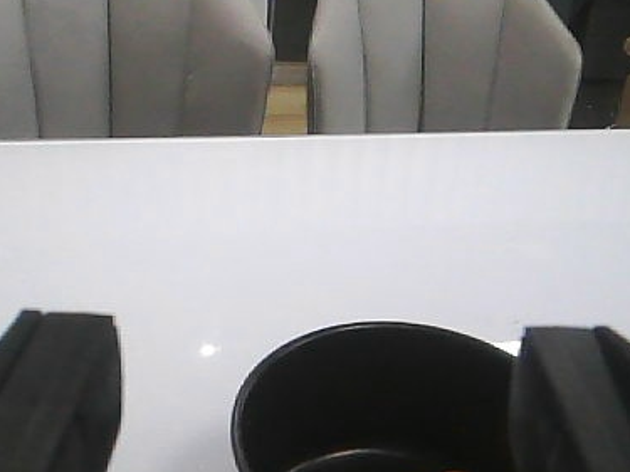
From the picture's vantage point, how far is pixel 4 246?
2.242ft

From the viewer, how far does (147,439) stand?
0.50 metres

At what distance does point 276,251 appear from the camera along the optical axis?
711mm

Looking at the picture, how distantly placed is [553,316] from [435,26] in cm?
84.5

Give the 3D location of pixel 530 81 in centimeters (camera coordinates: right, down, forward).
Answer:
(36.1, -25.9, 136.8)

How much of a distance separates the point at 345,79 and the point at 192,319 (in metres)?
0.77

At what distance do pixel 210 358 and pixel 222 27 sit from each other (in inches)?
31.65

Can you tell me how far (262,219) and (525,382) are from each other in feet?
2.16

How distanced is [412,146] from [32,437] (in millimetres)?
882

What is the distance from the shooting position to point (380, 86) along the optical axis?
1377mm

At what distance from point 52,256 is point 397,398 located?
337 mm

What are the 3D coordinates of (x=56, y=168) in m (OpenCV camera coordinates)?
(-0.259, -0.068, 0.827)

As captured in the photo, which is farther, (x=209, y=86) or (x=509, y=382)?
(x=209, y=86)

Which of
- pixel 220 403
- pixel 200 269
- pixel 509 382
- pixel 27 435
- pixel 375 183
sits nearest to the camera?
pixel 27 435

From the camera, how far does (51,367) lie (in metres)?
0.10

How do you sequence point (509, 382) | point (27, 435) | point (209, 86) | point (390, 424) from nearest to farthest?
point (27, 435), point (509, 382), point (390, 424), point (209, 86)

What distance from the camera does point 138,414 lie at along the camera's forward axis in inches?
20.25

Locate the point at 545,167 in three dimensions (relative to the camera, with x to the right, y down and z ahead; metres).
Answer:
(0.259, -0.078, 0.925)

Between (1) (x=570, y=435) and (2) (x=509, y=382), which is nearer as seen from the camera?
(1) (x=570, y=435)

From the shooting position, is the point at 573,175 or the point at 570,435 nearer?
the point at 570,435

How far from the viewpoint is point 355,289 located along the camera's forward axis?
0.66m

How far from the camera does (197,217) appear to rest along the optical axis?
0.75m

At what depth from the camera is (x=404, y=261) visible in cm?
71.0
